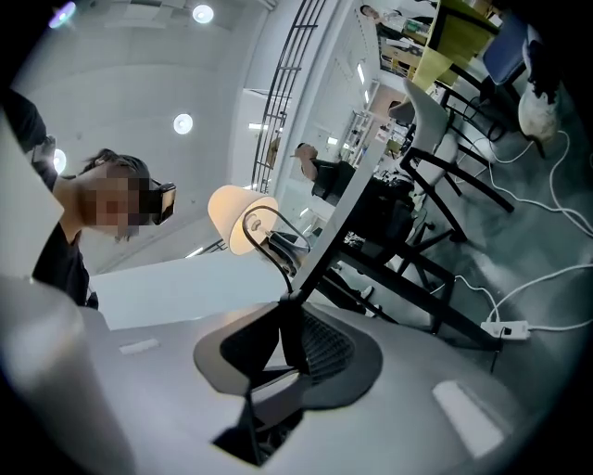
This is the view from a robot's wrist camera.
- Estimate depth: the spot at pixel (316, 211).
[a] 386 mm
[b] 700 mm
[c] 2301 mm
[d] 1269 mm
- b
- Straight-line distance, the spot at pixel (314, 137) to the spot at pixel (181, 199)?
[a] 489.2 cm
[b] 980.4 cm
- a
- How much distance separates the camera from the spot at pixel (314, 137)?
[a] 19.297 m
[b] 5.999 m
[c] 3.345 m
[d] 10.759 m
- c
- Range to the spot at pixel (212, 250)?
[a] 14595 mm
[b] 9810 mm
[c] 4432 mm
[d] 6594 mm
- c
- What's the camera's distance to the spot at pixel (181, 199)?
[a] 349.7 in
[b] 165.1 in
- b
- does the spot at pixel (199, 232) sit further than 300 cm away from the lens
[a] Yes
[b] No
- a
